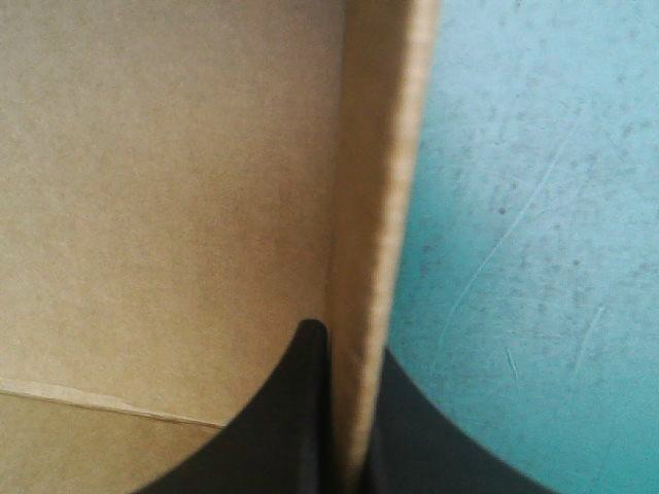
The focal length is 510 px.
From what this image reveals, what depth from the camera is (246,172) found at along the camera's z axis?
6.88 inches

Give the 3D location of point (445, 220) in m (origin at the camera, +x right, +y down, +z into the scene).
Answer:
(0.042, -0.001, 0.185)

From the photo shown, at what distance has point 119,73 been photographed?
17.9 cm

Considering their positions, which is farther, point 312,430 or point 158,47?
point 158,47

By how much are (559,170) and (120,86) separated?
0.509ft

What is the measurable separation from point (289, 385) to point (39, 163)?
15.0cm

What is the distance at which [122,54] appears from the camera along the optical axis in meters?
0.178

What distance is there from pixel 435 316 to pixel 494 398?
1.50 inches

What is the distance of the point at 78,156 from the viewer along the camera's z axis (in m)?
0.186

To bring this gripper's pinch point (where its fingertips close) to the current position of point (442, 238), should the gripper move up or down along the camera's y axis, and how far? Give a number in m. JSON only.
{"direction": "up", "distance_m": 0.027}

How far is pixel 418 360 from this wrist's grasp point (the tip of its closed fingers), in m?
0.081

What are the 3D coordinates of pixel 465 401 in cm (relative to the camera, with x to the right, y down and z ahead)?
(5.2, 6.8, 19.4)

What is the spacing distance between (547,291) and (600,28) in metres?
0.091

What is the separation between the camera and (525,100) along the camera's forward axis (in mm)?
175

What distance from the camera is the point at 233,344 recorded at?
0.186 meters

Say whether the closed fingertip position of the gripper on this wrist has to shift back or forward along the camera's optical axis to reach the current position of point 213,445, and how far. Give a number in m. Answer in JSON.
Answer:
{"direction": "back", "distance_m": 0.051}

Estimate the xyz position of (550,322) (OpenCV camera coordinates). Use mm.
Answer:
(80, 36, 185)

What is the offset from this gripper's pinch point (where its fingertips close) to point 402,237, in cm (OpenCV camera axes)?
(2.5, -2.7, 5.9)

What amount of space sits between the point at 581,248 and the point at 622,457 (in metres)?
0.080

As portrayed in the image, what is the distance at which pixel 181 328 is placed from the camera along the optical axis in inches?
7.38

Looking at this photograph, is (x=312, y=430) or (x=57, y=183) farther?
(x=57, y=183)

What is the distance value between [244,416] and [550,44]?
15.5cm

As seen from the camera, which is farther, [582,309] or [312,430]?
[582,309]

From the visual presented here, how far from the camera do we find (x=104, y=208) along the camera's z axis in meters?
0.187

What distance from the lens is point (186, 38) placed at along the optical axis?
0.173m
